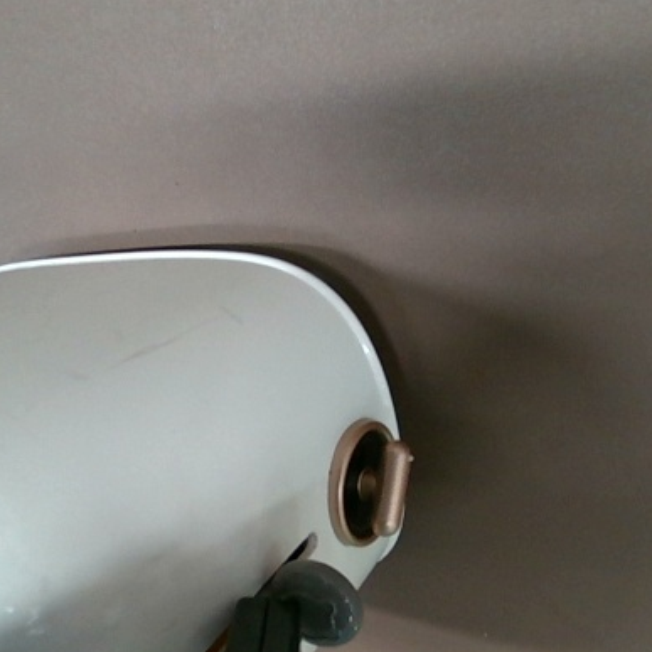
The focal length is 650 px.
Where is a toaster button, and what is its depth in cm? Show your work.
Location: (326, 605)
Opposite edges: (278, 569), (356, 634)
Apparent size = sqrt((356 - 278)^2 + (634 - 569)^2) = 102 px
Physical size: about 2.5 cm
Depth = focal length * physical size / apparent size = 650 * 2.5 / 102 = 15.9 cm
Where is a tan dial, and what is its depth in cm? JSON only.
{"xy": [371, 486], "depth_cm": 20.3}
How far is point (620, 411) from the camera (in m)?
0.194
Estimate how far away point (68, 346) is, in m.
0.171
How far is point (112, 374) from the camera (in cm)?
16.1
